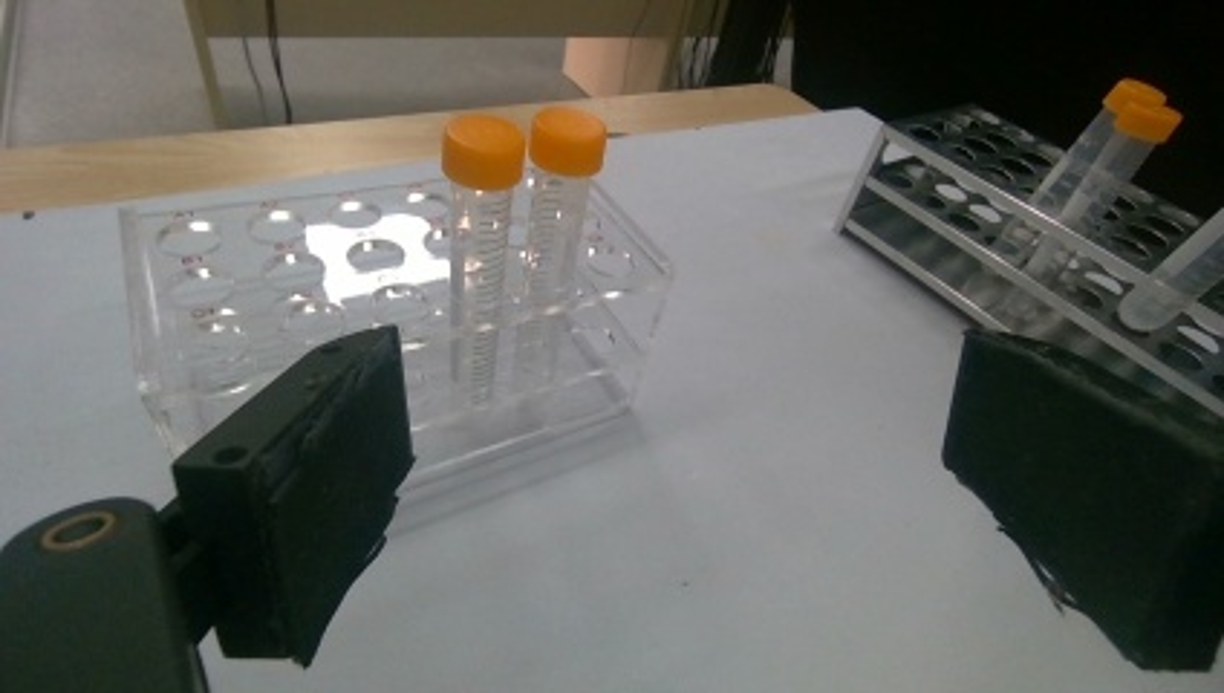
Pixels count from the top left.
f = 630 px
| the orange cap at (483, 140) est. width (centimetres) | 2.0 |
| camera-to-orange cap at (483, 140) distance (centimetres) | 15.5 |
